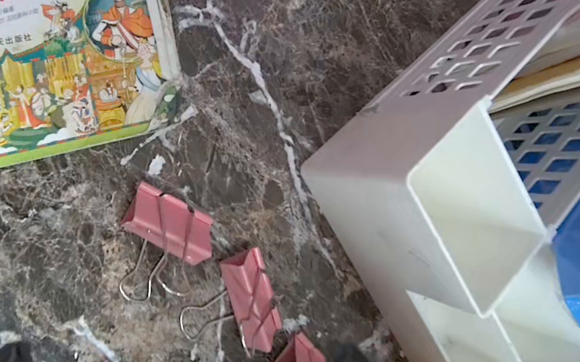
How much farther from the viewer is the surface at (319, 108) than the surface at (99, 61)?
[A] 18.8 cm
[B] 4.8 cm
[C] 9.5 cm
C
what depth is the surface at (263, 348) at
[A] 13.0 cm
[B] 28.2 cm
[C] 6.0 cm
B
Say the depth of the surface at (310, 129).
[A] 31.7 cm
[B] 14.9 cm
A
Given the surface at (112, 288) and the surface at (449, 93), return the one farther from the camera.
[A] the surface at (449, 93)
[B] the surface at (112, 288)
A
Compute the depth of the surface at (523, 15) in camera coordinates.
[A] 20.2 cm
[B] 32.7 cm
[C] 52.8 cm
B
